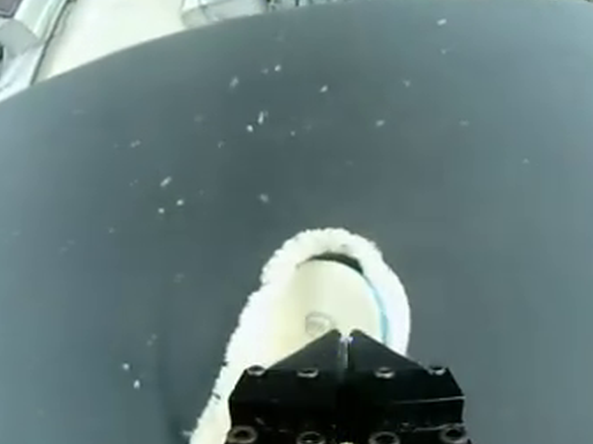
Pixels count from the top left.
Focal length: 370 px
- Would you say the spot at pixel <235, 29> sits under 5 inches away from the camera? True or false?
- false
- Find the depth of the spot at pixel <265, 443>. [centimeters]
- 7.1 centimeters
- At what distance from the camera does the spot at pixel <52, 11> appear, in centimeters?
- 135.3 centimeters
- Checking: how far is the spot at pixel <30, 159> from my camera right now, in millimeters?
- 275 millimeters
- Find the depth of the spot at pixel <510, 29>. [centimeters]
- 21.7 centimeters
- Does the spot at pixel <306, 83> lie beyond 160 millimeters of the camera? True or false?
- true
